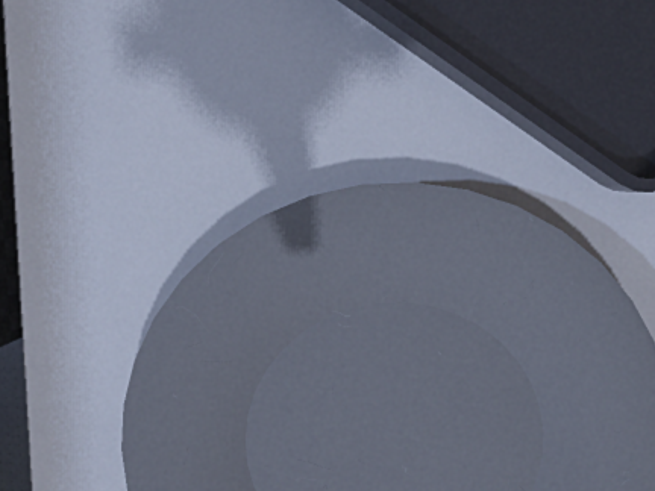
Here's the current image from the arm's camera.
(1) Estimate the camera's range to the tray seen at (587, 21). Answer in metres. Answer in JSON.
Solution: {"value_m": 0.188}
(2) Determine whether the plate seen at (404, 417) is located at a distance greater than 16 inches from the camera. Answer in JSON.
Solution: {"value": false}
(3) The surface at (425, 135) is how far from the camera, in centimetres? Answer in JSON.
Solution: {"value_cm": 20.0}
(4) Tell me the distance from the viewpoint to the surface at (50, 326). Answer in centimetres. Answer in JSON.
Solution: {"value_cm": 22.0}
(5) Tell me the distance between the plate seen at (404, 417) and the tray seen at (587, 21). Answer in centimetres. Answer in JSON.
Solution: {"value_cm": 17.0}
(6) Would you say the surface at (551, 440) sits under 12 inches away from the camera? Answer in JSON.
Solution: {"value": true}
